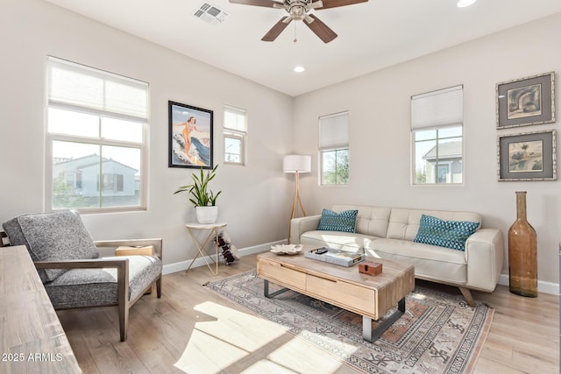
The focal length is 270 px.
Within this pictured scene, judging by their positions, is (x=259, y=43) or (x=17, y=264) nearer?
(x=17, y=264)

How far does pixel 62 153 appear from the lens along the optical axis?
2.68 m

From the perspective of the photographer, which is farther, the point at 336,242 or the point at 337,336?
the point at 336,242

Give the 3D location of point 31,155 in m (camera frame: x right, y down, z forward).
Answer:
(-2.29, -0.29, 2.45)

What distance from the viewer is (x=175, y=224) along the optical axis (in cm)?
345

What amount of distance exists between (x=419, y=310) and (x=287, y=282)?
3.96 feet

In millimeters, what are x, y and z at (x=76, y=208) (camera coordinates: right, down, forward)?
(-2114, 227, 2754)

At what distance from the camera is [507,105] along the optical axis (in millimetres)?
2947

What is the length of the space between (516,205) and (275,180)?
325cm

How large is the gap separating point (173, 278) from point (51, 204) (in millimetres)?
1461

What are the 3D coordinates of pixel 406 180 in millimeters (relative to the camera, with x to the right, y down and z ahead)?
(1749, -85, 3691)

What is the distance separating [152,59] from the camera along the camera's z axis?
323 centimetres

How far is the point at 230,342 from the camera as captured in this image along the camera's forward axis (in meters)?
1.90

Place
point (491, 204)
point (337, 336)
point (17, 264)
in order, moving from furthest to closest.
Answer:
point (491, 204), point (337, 336), point (17, 264)

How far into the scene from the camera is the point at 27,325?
0.63m

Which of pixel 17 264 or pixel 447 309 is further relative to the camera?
pixel 447 309

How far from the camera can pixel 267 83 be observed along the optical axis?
450 centimetres

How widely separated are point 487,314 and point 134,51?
4.46 meters

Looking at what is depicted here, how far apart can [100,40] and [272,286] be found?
3244 millimetres

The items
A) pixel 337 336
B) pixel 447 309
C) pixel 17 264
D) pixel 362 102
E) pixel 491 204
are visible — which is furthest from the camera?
pixel 362 102

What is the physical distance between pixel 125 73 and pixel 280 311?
3.05 meters

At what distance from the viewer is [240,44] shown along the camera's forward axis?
326 cm

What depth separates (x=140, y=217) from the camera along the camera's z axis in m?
3.12
